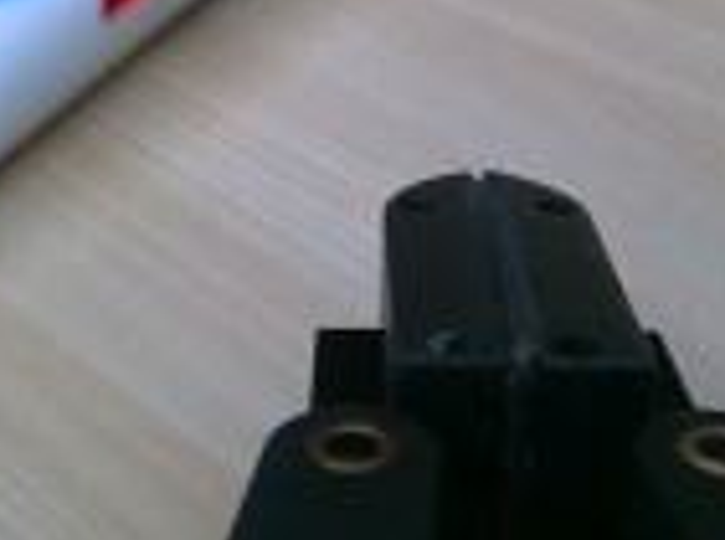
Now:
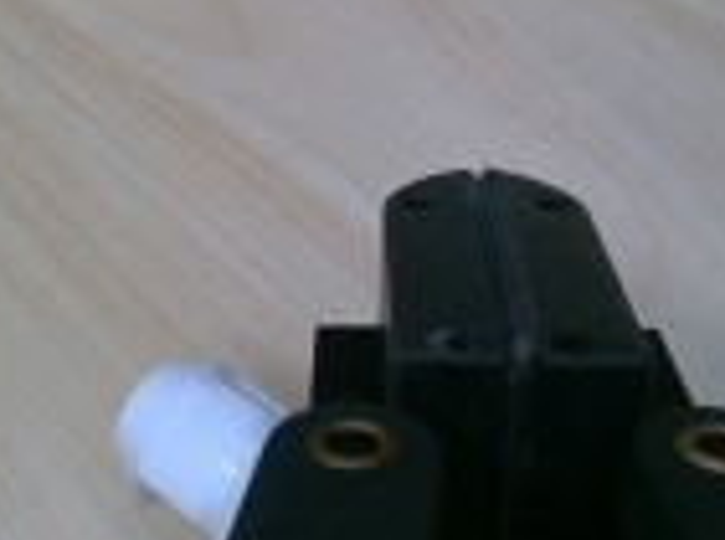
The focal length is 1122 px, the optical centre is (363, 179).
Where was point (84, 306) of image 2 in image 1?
out of view
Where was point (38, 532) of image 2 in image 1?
out of view
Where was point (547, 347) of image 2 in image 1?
on the gripper
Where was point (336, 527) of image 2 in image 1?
on the gripper
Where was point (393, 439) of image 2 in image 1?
on the gripper
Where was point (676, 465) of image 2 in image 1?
on the gripper
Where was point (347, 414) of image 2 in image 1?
on the gripper
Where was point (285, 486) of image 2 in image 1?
on the gripper
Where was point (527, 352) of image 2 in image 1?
on the gripper
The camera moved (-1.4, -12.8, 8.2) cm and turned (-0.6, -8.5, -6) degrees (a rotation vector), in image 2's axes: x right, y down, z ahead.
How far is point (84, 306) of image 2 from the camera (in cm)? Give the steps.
In image 1: out of view, so can't triangulate
Estimated depth ≈ 17.8 cm
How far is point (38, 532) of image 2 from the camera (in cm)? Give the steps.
In image 1: out of view, so can't triangulate
Estimated depth ≈ 15.8 cm
